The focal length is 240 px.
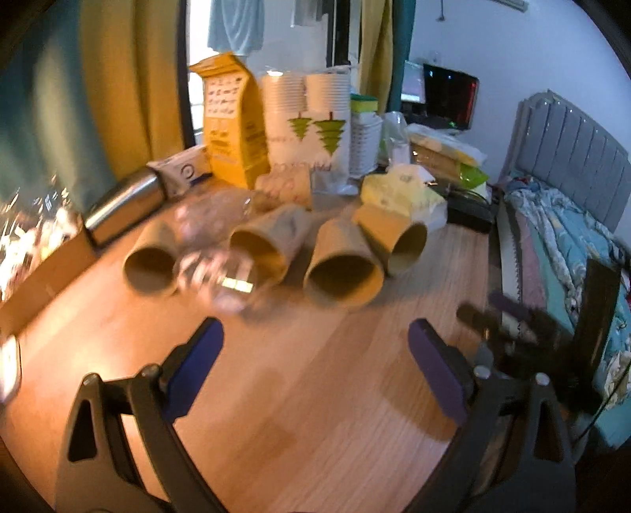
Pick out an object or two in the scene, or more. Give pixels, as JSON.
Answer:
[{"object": "clear glass", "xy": [215, 272]}]

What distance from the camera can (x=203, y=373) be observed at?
0.087 m

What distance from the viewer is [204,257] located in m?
0.213

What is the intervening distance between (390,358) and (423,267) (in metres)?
0.139

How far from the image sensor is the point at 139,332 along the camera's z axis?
205mm

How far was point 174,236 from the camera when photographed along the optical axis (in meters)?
0.257

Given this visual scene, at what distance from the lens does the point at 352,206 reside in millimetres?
387

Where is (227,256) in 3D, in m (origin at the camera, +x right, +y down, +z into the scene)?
(-0.079, 0.000, 0.215)

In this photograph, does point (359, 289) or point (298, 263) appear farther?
point (298, 263)

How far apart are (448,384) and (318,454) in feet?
0.435

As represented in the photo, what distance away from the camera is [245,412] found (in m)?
0.161

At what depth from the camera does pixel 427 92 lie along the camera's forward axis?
1461 mm

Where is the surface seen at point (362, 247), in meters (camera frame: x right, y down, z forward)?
(0.045, -0.008, 0.214)

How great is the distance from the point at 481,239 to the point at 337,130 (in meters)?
0.297

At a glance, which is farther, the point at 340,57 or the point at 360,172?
the point at 340,57

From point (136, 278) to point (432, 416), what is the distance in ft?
1.115

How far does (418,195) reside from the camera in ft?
1.018

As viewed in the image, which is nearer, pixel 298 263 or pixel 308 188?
pixel 298 263
